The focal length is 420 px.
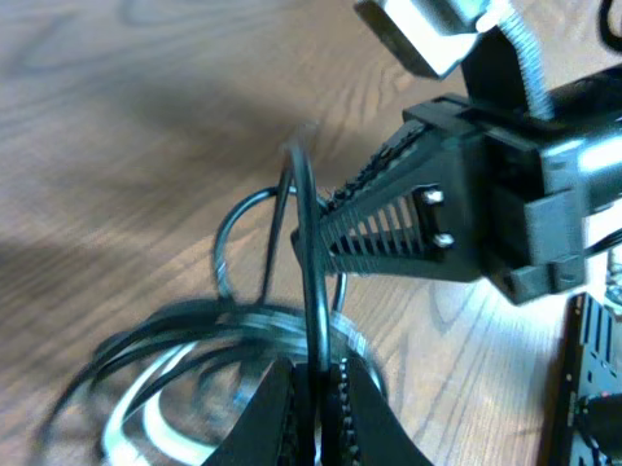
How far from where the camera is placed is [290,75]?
1.771 feet

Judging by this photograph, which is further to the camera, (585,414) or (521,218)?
(585,414)

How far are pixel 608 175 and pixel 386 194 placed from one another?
0.289ft

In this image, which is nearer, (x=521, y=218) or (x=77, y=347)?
(x=521, y=218)

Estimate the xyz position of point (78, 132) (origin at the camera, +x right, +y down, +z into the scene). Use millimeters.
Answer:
(-201, -87, 365)

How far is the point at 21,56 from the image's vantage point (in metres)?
0.374

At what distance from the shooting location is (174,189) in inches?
15.09

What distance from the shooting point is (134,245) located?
34.2 cm

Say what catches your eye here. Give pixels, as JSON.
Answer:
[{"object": "black cable", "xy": [306, 246]}]

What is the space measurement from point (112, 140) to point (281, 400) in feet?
1.206

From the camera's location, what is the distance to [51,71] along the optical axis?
381mm

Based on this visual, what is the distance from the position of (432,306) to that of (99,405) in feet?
1.093

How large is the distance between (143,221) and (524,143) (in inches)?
11.90

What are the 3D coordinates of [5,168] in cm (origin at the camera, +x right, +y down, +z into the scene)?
(-23.4, -4.9, 32.4)

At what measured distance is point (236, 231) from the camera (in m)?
0.393

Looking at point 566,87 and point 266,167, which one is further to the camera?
point 266,167

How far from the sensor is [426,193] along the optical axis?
168mm

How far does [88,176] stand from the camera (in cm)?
35.1
